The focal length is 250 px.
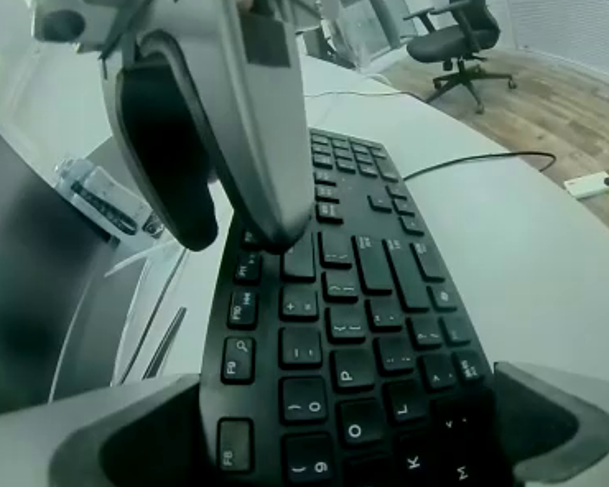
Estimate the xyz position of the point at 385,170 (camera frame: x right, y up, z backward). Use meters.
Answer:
(0.060, 0.056, -0.177)

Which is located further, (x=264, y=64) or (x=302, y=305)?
(x=302, y=305)

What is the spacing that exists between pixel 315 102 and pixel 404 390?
56.5 cm

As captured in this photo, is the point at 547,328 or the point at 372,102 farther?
the point at 372,102

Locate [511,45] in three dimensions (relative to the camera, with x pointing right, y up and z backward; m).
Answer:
(1.818, 1.910, -1.461)

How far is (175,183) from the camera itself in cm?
12.1

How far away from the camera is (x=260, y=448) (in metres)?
0.071

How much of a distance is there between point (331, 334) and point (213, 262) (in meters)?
0.274

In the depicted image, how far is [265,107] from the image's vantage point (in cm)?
7.3

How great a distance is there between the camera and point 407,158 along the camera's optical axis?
231 mm

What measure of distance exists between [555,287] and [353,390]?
125 mm

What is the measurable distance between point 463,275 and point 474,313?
26 mm

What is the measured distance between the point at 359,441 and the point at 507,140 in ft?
5.226

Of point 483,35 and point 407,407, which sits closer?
point 407,407

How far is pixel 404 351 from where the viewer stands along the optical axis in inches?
3.76

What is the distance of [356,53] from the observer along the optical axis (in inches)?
79.75

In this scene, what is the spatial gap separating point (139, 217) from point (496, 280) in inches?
19.73

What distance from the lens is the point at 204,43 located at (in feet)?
0.190

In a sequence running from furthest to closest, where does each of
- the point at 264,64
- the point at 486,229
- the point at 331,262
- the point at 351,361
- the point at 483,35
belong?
1. the point at 483,35
2. the point at 486,229
3. the point at 331,262
4. the point at 351,361
5. the point at 264,64

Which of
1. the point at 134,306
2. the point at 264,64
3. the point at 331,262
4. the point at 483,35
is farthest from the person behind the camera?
the point at 483,35

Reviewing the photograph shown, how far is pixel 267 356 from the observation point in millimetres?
95

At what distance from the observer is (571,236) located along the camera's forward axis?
0.100m

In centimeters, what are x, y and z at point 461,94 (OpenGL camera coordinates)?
(115.2, 116.7, -150.0)
